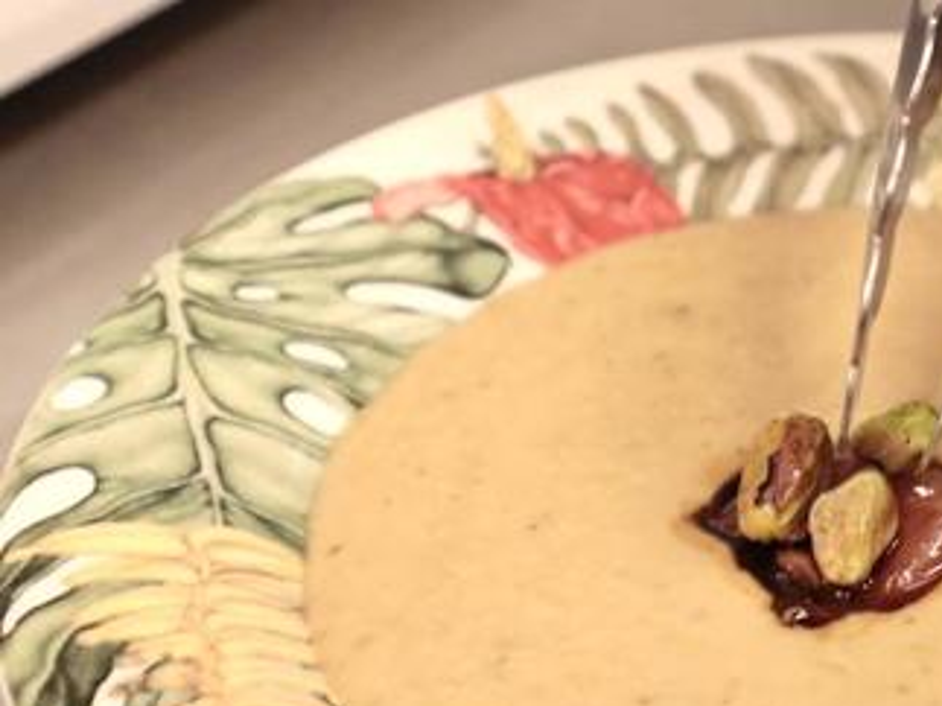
Prompt: What size is the pistachio nut @ (783, 476) along its longest edge?
Response: 18mm

Prompt: Please work out how wide the pistachio nut @ (783, 476) is.
Response: 11mm

